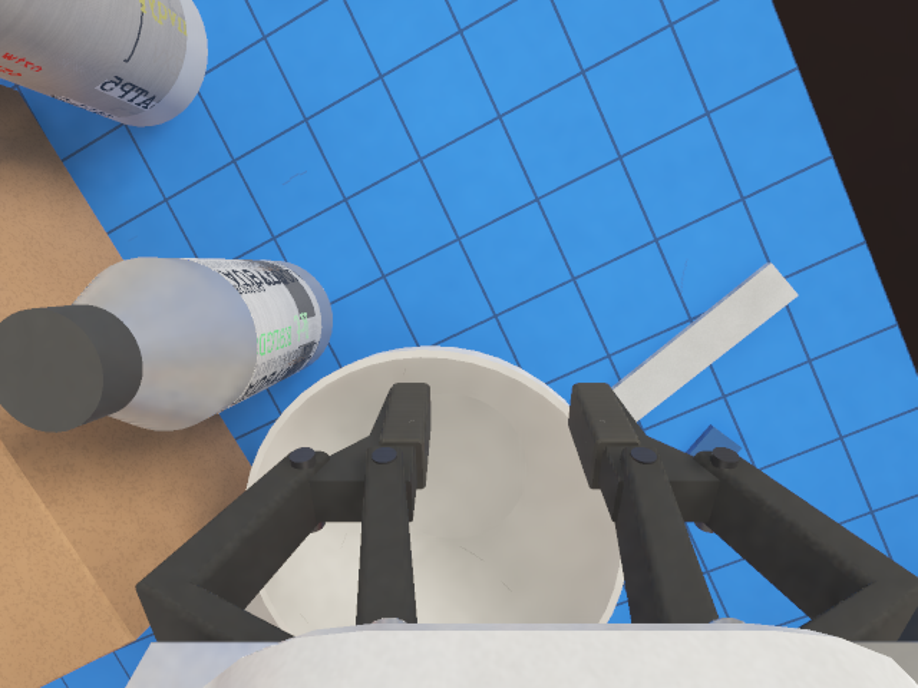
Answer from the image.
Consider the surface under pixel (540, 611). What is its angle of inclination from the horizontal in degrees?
about 72 degrees

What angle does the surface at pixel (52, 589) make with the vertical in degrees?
about 90 degrees

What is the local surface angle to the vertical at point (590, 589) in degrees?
about 9 degrees

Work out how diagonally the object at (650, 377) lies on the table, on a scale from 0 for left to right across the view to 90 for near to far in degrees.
about 42 degrees

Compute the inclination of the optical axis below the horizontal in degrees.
about 80 degrees

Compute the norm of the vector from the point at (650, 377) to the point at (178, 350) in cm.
about 18.5 cm

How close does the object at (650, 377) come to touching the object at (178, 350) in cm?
about 13.1 cm

